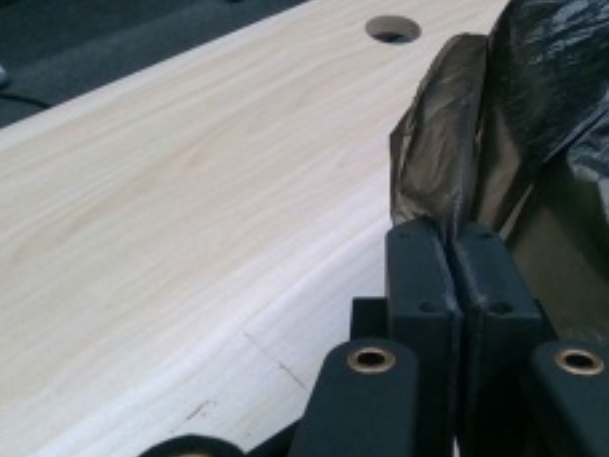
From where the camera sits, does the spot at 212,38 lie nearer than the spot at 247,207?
no
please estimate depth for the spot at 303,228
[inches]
14.0 inches
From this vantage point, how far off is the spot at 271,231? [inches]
13.9 inches
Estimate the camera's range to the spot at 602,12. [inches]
6.2 inches
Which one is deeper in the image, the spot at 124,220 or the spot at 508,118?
the spot at 124,220
